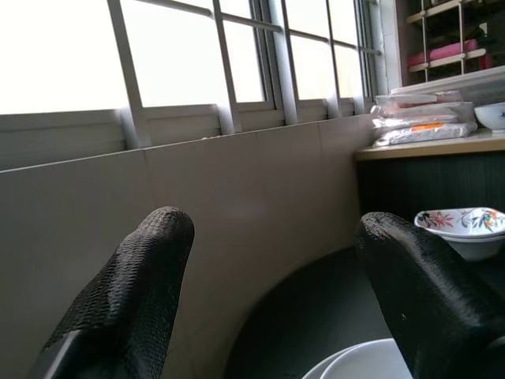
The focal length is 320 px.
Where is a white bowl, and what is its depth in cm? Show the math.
Location: (490, 114)
Opposite edges: (490, 105), (490, 128)
Apparent size = 128 − 105 = 23 px
Actual size ≈ 4.8 cm
Distance from the camera = focal length × actual size ÷ apparent size = 320 × 4.8 ÷ 23 = 66.8 cm
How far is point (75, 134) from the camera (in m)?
0.380
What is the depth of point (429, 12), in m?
1.201
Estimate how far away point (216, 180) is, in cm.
43.3
